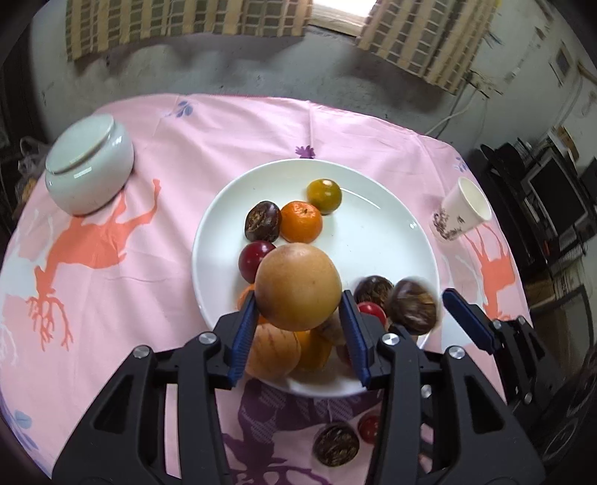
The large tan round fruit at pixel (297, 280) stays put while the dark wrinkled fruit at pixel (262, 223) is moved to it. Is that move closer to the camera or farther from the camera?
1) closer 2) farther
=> 1) closer
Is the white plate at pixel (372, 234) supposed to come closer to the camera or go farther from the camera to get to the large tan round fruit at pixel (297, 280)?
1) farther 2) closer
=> 2) closer
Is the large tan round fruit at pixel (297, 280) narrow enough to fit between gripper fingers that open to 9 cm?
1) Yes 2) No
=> 1) Yes
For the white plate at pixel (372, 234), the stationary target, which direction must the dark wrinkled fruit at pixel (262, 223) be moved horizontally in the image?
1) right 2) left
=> 1) right
